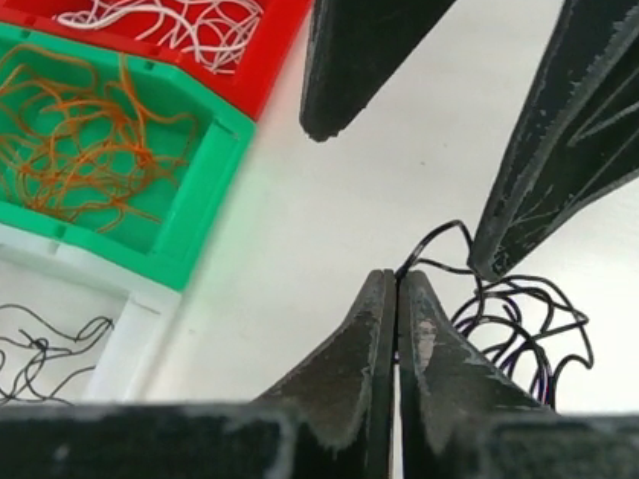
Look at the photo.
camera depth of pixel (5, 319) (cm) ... 45
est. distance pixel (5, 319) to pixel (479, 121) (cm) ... 34
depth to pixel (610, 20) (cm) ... 11
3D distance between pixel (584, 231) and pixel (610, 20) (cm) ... 33
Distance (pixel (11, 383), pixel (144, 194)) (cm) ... 14
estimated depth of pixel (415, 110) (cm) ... 46
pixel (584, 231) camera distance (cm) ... 41
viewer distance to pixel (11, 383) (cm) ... 44
